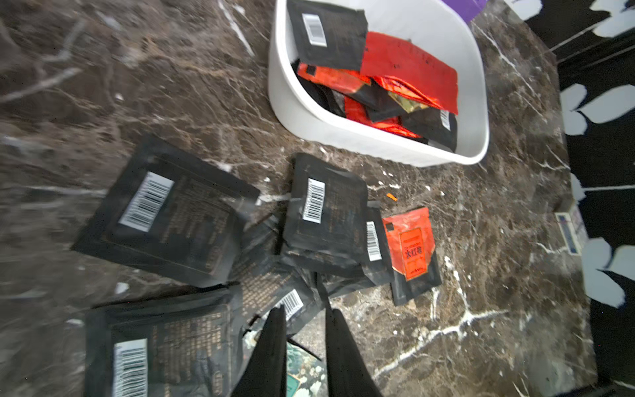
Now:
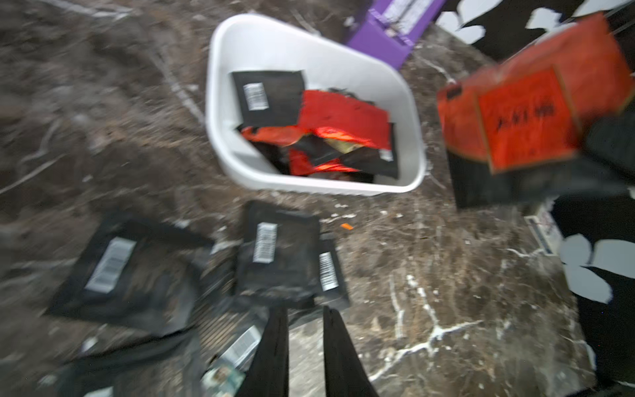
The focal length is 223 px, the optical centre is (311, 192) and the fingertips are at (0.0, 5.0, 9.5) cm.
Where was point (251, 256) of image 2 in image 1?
[299, 213]
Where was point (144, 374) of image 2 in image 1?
[182, 327]
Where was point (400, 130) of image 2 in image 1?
[462, 97]
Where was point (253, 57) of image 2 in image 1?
out of view
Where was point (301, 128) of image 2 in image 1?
[361, 76]
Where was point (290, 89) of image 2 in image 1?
[351, 29]
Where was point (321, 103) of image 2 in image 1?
[388, 49]
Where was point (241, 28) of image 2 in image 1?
out of view
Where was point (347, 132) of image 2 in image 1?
[414, 88]
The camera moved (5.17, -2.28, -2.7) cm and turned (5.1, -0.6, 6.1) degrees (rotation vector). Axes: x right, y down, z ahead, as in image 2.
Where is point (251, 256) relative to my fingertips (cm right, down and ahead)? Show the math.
In image 1: (299, 213)
Lens distortion: small
With the camera's turn undone = (299, 213) rotated by (-5.1, 0.6, -6.1) degrees = (305, 234)
Disparity in x = 305 − 251 = 54 px
Pixels from centre = 305 − 311 = -6 px
Depth = (focal length × move right − pixels from centre × move ahead) / disparity = (223 × 5.17 − (-6) × (-2.7)) / 54 = (1152.91 − 16.2) / 54 = 1136.71 / 54 = 21.1 cm
Right of the camera ≈ -5.7 cm
Down from the camera ≈ 5.7 cm
From the fingertips = (right, down, depth) − fingertips = (-5.7, 5.7, 21.1) − (0.0, 5.0, 9.5) = (-5.7, 0.7, 11.6) cm
Between the fingers? no
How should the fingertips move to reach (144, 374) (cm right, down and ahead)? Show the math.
In image 1: (182, 327)
Lens distortion: small
With the camera's turn undone = (182, 327) rotated by (-5.1, 0.6, -6.1) degrees = (194, 369)
Disparity in x = 194 − 144 = 50 px
Pixels from centre = 194 − 311 = -117 px
Depth = (focal length × move right − pixels from centre × move ahead) / disparity = (223 × 5.17 − (-117) × (-2.7)) / 50 = (1152.91 − 315.9) / 50 = 837.01 / 50 = 16.7 cm
Right of the camera ≈ -12.6 cm
Down from the camera ≈ 12.8 cm
From the fingertips = (right, down, depth) − fingertips = (-12.6, 12.8, 16.7) − (0.0, 5.0, 9.5) = (-12.6, 7.8, 7.2) cm
Between the fingers? no
